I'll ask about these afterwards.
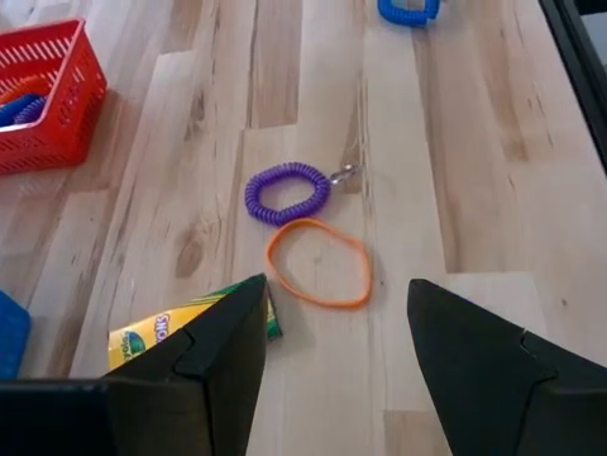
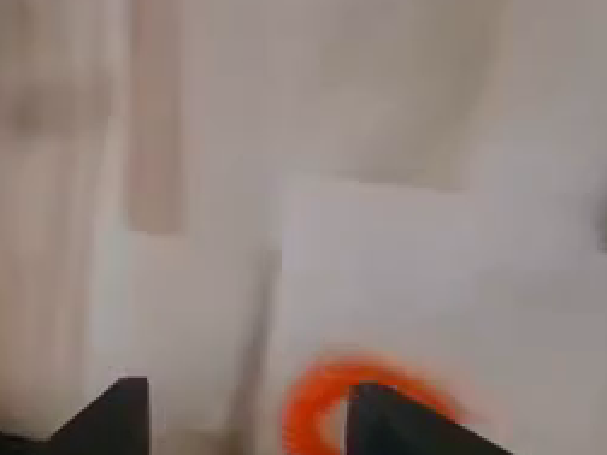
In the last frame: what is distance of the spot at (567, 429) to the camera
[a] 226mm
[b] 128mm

a

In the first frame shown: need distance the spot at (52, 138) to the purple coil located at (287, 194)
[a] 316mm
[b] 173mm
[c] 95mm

b

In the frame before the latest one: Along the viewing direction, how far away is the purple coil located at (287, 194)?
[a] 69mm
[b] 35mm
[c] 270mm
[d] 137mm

c

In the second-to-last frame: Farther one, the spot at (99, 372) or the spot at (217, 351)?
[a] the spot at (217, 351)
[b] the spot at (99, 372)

b

